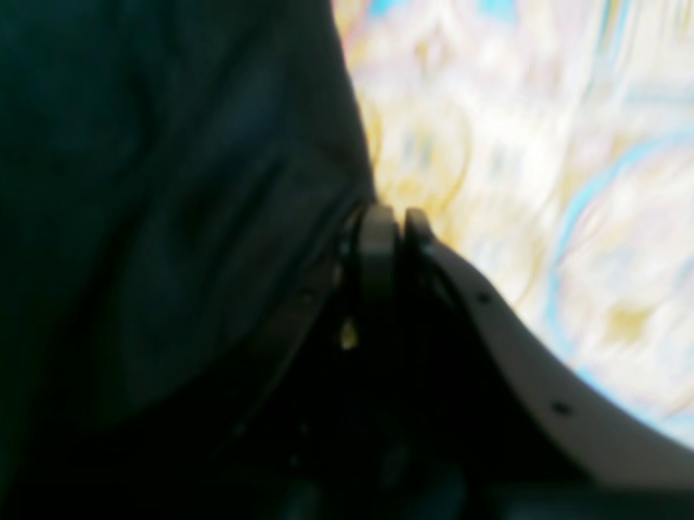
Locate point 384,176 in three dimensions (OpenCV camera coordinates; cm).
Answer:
(1.2, -2.6, 12.5)

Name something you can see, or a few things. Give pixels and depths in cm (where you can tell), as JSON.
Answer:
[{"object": "table", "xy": [614, 181], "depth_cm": 11.2}, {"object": "t-shirt", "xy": [109, 217]}]

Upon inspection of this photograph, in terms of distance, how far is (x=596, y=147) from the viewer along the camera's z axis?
11.2cm

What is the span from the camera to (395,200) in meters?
0.125

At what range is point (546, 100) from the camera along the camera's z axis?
115mm

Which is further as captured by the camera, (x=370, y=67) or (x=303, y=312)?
(x=370, y=67)

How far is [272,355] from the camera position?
69 mm

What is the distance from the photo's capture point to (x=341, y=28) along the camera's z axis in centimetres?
12.6

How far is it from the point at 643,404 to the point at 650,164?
7.4 centimetres

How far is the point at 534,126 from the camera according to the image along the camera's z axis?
0.379 ft

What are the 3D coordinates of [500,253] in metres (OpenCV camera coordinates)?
(0.048, -0.002, 0.119)

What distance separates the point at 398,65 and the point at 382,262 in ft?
0.224

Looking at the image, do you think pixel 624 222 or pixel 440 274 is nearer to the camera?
pixel 440 274

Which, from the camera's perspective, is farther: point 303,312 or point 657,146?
point 657,146

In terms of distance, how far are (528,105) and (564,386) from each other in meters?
0.092

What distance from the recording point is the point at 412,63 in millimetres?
122

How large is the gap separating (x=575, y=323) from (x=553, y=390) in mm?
72

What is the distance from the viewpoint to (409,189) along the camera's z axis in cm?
12.4
